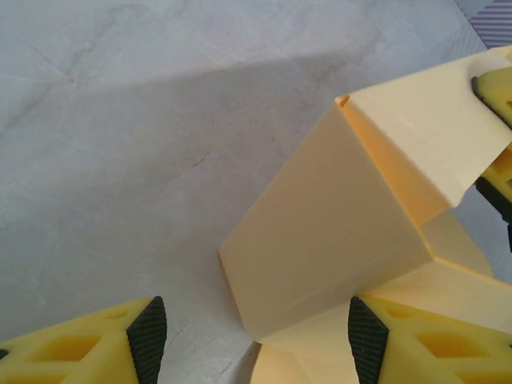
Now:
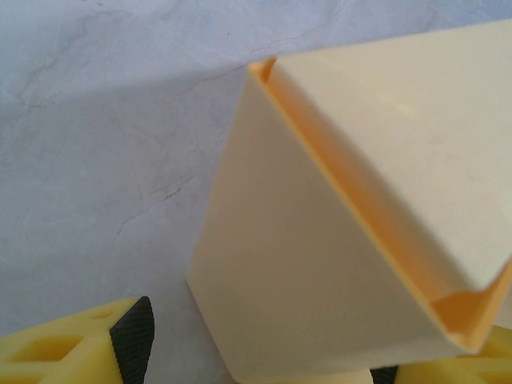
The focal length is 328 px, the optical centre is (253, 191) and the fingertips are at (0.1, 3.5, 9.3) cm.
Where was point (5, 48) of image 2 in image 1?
[50, 30]
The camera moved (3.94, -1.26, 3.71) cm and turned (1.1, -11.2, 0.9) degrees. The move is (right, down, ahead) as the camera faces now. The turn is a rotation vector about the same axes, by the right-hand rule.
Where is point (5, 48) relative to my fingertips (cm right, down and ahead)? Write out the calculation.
In image 1: (50, 30)
Lens distortion: small
Without the rotation = (50, 30) rotated by (-1.1, 11.2, -0.9) degrees = (129, 55)
Parallax in x = 129 - 5 = 124 px
Pixels from centre = 129 - 253 = -124 px
Depth = (focal length * move right - pixels from centre * move ahead) / parallax = (328 * 3.94 - (-124) * 3.71) / 124 = (1292.32 - (-460.04)) / 124 = 1752.36 / 124 = 14.1 cm
Right of the camera = (x - centre x) * depth / focal length = (5 - 253) * 14.1 / 328 = -10.7 cm
Down from the camera = (y - centre y) * depth / focal length = (48 - 191) * 14.1 / 328 = -6.1 cm
Offset = (right, down, depth) - fingertips = (-10.7, -6.1, 14.1) - (0.1, 3.5, 9.3) = (-10.8, -9.6, 4.8) cm
Between the fingers? no
